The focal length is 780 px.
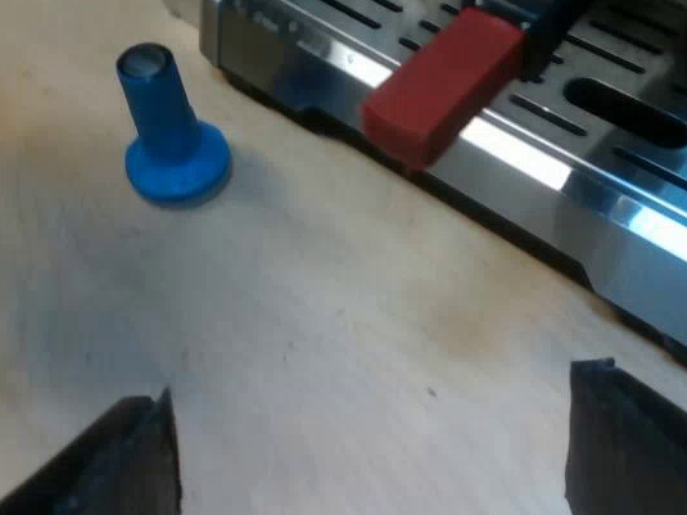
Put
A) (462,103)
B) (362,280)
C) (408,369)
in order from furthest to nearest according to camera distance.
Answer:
(362,280) > (408,369) > (462,103)

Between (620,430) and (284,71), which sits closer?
(620,430)

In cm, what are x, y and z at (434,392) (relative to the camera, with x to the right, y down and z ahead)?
(3.7, 5.5, 31.8)

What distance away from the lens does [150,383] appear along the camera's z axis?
1.070ft

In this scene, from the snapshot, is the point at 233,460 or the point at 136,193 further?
the point at 136,193

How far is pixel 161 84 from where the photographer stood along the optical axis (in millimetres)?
340

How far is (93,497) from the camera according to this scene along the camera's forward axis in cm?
8.1

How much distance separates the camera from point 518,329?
33.3cm

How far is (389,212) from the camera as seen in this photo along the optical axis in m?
0.375

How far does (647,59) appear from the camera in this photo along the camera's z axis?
0.347m

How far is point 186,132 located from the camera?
36.8cm

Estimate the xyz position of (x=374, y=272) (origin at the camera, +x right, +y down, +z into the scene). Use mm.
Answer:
(14, 7, 354)

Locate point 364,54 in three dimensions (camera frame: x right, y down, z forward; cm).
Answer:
(0.9, -9.3, 35.9)

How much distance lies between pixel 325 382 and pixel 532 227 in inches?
4.25

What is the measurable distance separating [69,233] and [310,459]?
6.48 inches

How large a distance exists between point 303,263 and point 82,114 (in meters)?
0.158

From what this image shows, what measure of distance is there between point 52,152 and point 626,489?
0.373 m

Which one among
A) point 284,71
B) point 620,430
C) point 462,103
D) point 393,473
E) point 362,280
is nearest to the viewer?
point 620,430

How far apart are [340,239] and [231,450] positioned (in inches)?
4.37

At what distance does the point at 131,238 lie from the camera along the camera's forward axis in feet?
1.223

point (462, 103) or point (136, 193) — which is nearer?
point (462, 103)

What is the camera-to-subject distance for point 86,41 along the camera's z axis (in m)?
0.460

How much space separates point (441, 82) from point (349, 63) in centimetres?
16.1
